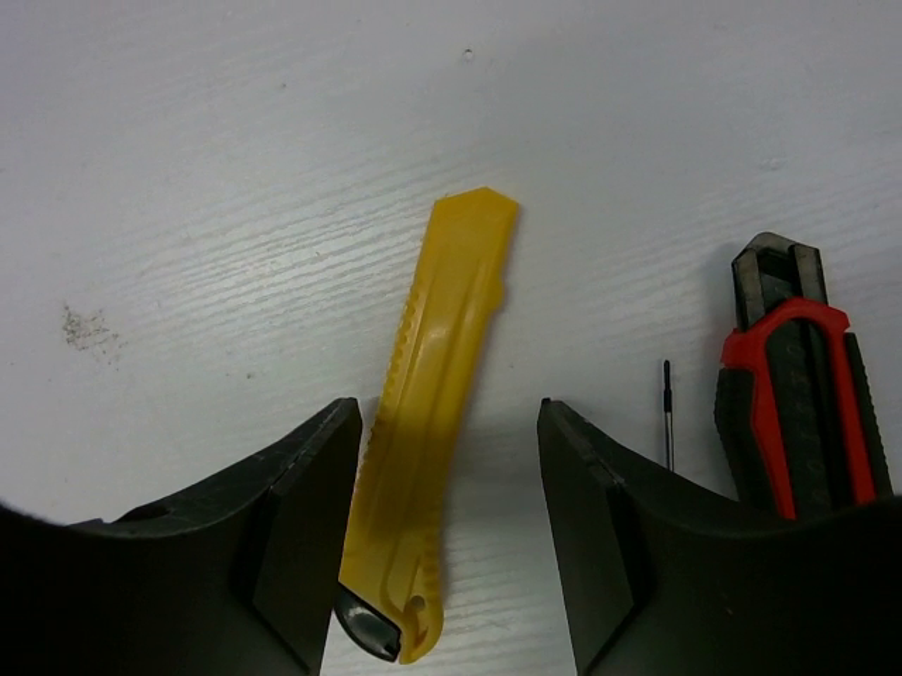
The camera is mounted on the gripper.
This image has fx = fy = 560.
[request] In this gripper-camera shot, is the red-and-black utility knife @ (x=794, y=411) positioned more than 0.05 m from the fingertips, measured point to point?
(A) No
(B) Yes
[reply] (B) Yes
[request] For the yellow utility knife @ (x=389, y=611) to end up at the red-and-black utility knife @ (x=794, y=411), does it shift right or left?
(A) left
(B) right
[reply] (B) right
[request] Which way, up or down in the image, would the red-and-black utility knife @ (x=794, y=411) have to slide to end up at the yellow utility knife @ (x=389, y=611)?
(A) down
(B) up
[reply] (A) down
